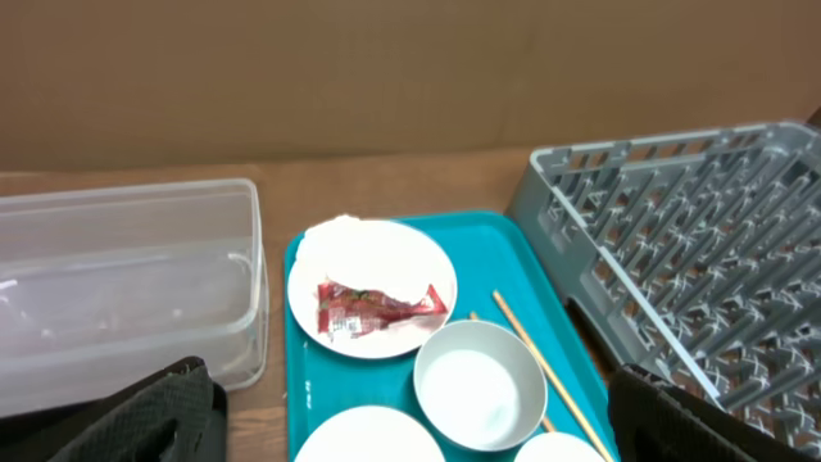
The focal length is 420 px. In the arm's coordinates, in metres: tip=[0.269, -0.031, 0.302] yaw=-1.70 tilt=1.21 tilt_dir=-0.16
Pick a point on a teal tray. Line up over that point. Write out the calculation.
Teal tray: pixel (338, 383)
Spot straight below the gripper: below the image
Gap right in the image ≈ -0.040 m
Gap up in the image ≈ 0.130 m
Image right, in the arm's axes = (cos(yaw), sin(yaw)) = (cos(-1.70), sin(-1.70)) = (-0.129, -0.992)
Image up, in the arm's axes = (-sin(yaw), cos(yaw)) = (0.992, -0.129)
Move = gap right × image right + gap up × image up = -0.040 × (-0.129, -0.992) + 0.130 × (0.992, -0.129) = (0.134, 0.023) m
Target = tip + move = (0.269, -0.031) + (0.134, 0.023) = (0.403, -0.008) m
Length of the move = √(0.134² + 0.023²) = 0.136 m
Lined up already (within 0.02 m)? 0.136 ≥ 0.02, so no
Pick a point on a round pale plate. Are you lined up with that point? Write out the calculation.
Round pale plate: pixel (389, 245)
Spot straight below the gripper: below the image
Gap right in the image ≈ 0.000 m
Gap up in the image ≈ 0.291 m
Image right, in the arm's axes = (cos(yaw), sin(yaw)) = (cos(-1.70), sin(-1.70)) = (-0.129, -0.992)
Image up, in the arm's axes = (-sin(yaw), cos(yaw)) = (0.992, -0.129)
Move = gap right × image right + gap up × image up = 0.000 × (-0.129, -0.992) + 0.291 × (0.992, -0.129) = (0.289, -0.038) m
Target = tip + move = (0.269, -0.031) + (0.289, -0.038) = (0.558, -0.069) m
Length of the move = √(0.289² + (-0.038)²) = 0.291 m
Lined up (within 0.02 m)? 0.291 ≥ 0.02, so no
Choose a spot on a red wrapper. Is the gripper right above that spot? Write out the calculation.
Red wrapper: pixel (357, 312)
Spot straight below the gripper: below the image
Gap right in the image ≈ -0.029 m
Gap up in the image ≈ 0.198 m
Image right, in the arm's axes = (cos(yaw), sin(yaw)) = (cos(-1.70), sin(-1.70)) = (-0.129, -0.992)
Image up, in the arm's axes = (-sin(yaw), cos(yaw)) = (0.992, -0.129)
Move = gap right × image right + gap up × image up = -0.029 × (-0.129, -0.992) + 0.198 × (0.992, -0.129) = (0.200, 0.003) m
Target = tip + move = (0.269, -0.031) + (0.200, 0.003) = (0.469, -0.028) m
Length of the move = √(0.200² + 0.003²) = 0.200 m
Lined up (within 0.02 m)? 0.200 ≥ 0.02, so no
